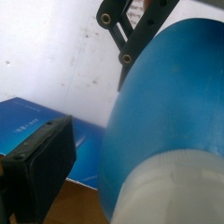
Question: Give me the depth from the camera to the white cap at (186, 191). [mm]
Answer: 42

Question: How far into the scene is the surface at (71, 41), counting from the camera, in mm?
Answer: 348

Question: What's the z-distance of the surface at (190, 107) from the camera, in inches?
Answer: 2.4

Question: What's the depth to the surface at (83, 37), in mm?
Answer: 343

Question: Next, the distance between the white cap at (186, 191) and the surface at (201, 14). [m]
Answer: 0.334

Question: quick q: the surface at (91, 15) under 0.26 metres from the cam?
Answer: No

